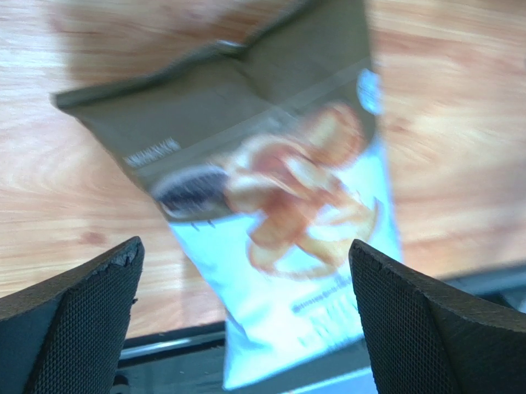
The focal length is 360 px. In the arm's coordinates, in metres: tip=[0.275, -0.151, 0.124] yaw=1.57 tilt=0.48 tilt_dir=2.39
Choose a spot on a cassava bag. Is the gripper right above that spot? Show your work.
Cassava bag: pixel (218, 138)
Going straight down, the gripper lands at: (211, 184)
Gap right in the picture ≈ 0.005 m
Gap up in the picture ≈ 0.026 m
Picture right, in the arm's axes = (cos(yaw), sin(yaw)) = (cos(1.57), sin(1.57)) = (0.001, 1.000)
Picture up, in the arm's axes = (-sin(yaw), cos(yaw)) = (-1.000, 0.001)
Move = gap right × picture right + gap up × picture up = 0.005 × (0.001, 1.000) + 0.026 × (-1.000, 0.001) = (-0.026, 0.005) m
New position = tip + move = (0.275, -0.151) + (-0.026, 0.005) = (0.249, -0.146) m
Distance to move = √((-0.026)² + 0.005²) = 0.026 m
Lined up (within 0.02 m)? 0.026 ≥ 0.02, so no
